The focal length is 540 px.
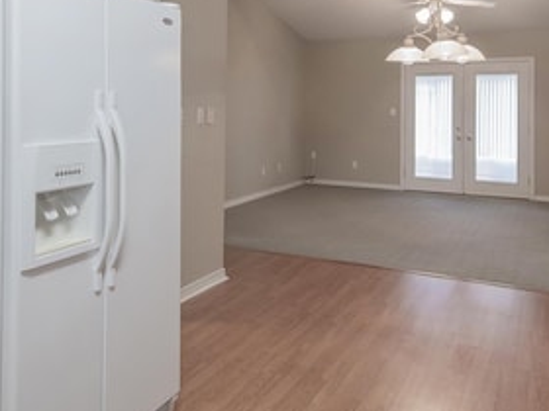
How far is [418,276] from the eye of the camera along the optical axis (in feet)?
14.9

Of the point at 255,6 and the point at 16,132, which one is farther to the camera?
the point at 255,6

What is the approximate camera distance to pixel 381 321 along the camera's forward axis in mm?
3617

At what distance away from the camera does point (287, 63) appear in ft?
28.0

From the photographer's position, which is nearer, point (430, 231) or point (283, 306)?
point (283, 306)

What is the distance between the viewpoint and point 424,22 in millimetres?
4443

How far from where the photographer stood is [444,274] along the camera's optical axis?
4.56m

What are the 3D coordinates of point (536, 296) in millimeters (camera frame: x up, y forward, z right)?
(-610, 4121, 1839)

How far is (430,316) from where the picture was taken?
3.73 metres

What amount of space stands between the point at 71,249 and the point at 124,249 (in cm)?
28

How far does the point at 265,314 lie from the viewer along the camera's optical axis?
369 centimetres

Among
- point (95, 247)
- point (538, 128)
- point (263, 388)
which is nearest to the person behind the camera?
point (95, 247)

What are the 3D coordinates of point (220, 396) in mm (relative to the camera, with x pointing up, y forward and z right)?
(-867, 2690, -261)

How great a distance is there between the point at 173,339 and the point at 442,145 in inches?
275

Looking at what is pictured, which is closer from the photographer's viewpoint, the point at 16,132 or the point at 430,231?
the point at 16,132

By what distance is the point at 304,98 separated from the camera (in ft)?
30.3

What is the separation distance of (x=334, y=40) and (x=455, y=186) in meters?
3.02

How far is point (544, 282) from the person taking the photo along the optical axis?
173 inches

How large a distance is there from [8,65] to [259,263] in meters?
3.52

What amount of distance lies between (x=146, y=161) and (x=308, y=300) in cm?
218

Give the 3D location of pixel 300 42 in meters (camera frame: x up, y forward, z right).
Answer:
(2.79, 8.94, 0.44)

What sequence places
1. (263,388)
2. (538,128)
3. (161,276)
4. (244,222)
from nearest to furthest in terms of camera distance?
1. (161,276)
2. (263,388)
3. (244,222)
4. (538,128)

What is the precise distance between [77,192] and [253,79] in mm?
6034
